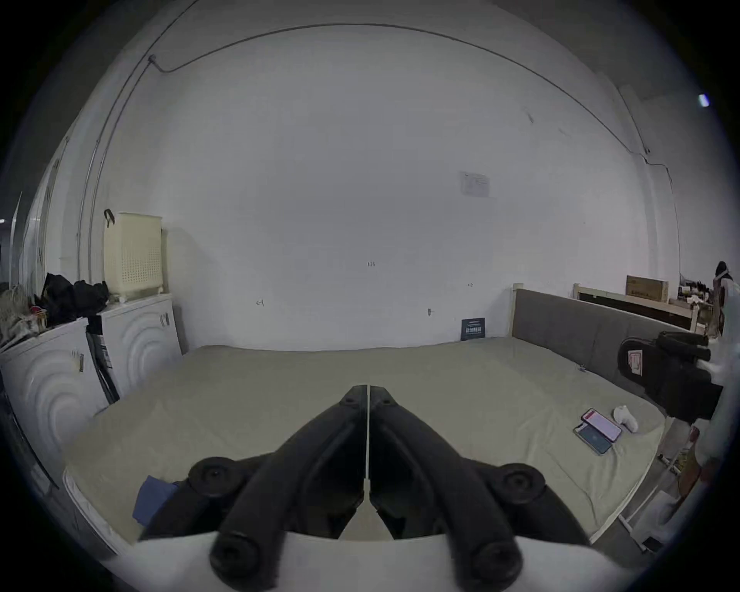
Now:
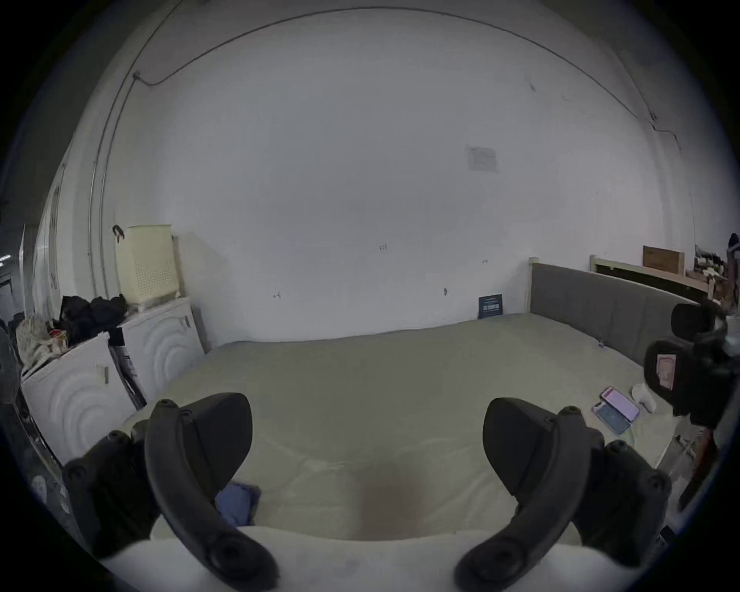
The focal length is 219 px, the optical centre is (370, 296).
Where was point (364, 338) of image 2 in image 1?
[345, 353]
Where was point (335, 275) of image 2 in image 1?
[320, 287]
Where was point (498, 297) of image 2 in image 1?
[481, 320]
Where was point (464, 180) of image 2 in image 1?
[456, 204]
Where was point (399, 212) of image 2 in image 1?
[390, 230]
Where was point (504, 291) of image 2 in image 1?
[487, 315]
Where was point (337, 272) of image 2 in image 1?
[323, 284]
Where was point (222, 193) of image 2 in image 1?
[217, 192]
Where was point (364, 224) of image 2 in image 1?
[354, 238]
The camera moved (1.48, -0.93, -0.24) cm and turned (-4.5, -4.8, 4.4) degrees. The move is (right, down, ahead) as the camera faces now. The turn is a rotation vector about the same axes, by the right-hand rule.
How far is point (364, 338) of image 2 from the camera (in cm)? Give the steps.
Same point in image 1: (345, 353)
Lens distortion: small
Corrected for the turn = (345, 353) rotated by (4.5, 4.8, -4.4) degrees = (367, 336)
Shift in x = 367 − 364 = 3 px, too small to triangulate
Depth by eye ≈ 113.0 cm
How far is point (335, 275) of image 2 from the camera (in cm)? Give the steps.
Same point in image 1: (320, 287)
Lens distortion: small
Corrected for the turn = (320, 287) rotated by (4.5, 4.8, -4.4) degrees = (338, 273)
Shift in x = 338 − 335 = 3 px, too small to triangulate
Depth by eye ≈ 117.3 cm
